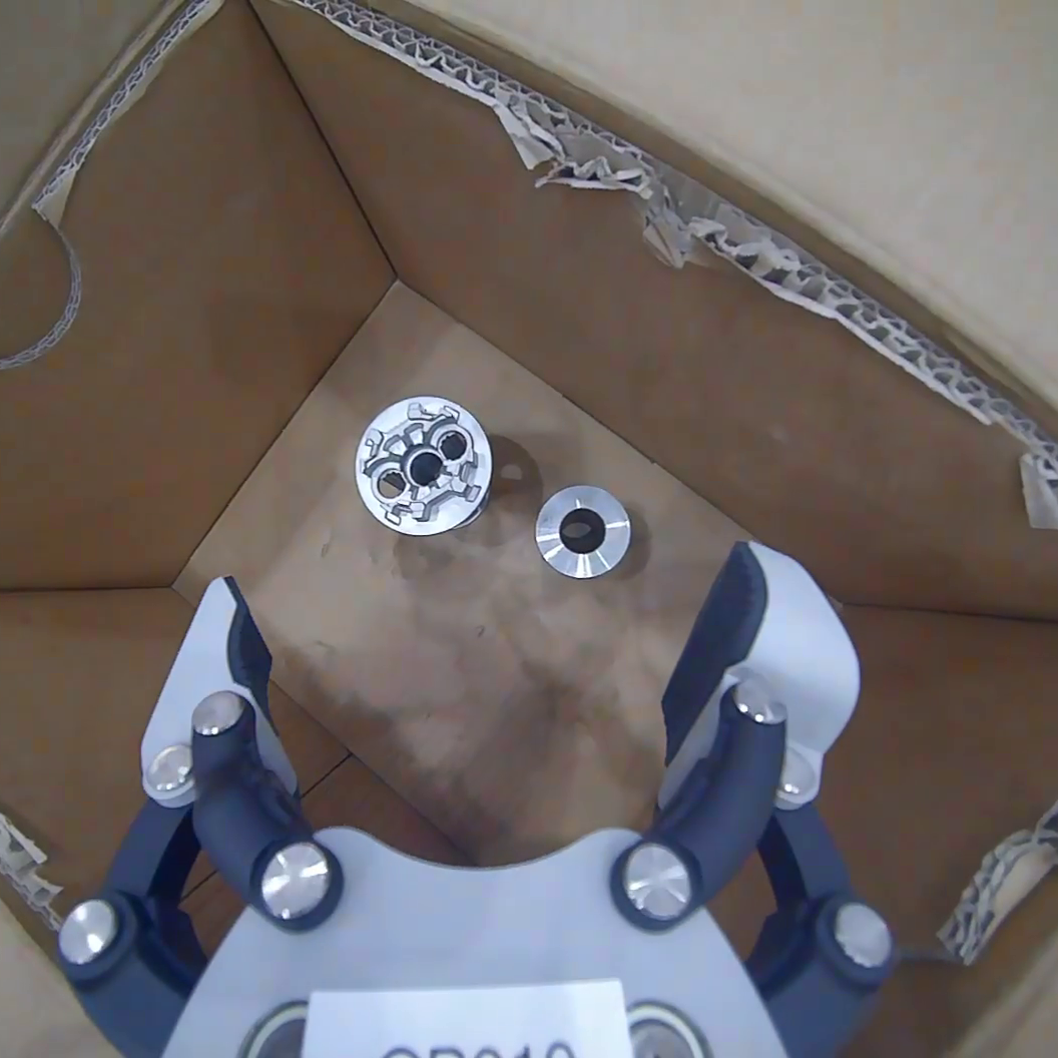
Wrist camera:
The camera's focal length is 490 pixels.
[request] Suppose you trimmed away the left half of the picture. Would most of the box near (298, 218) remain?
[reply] no
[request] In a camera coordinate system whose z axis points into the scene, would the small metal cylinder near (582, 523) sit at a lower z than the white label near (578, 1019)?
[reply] no
